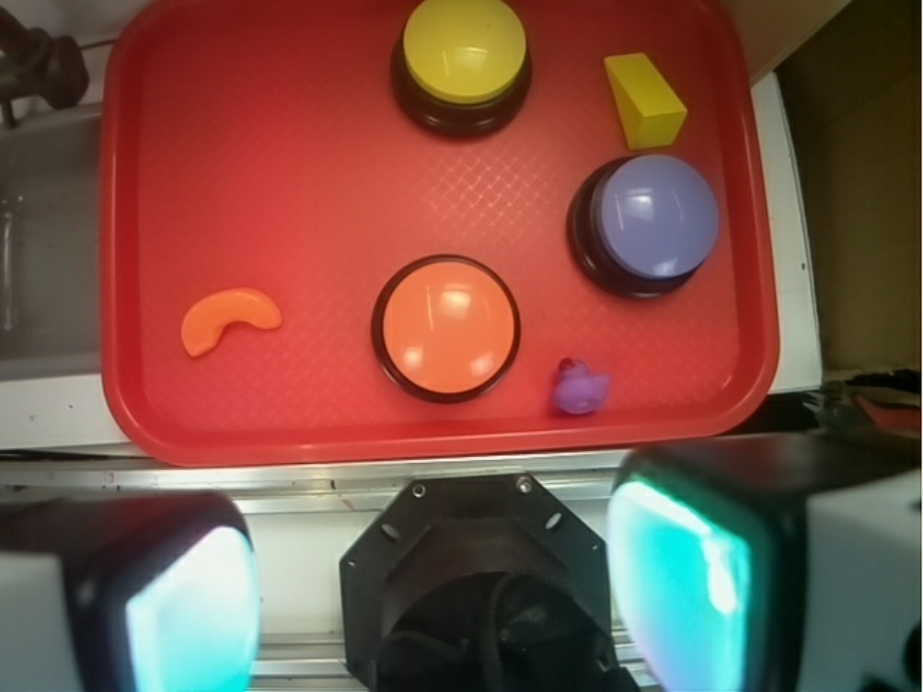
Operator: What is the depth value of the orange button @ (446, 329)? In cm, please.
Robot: Maybe 25.9 cm.
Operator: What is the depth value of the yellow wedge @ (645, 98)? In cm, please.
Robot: Maybe 28.1 cm.
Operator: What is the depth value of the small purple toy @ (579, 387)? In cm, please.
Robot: Maybe 27.6 cm.
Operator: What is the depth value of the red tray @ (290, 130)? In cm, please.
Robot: Maybe 29.4 cm.
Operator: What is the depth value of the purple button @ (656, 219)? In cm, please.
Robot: Maybe 26.9 cm.
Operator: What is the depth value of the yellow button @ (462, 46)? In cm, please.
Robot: Maybe 26.5 cm.
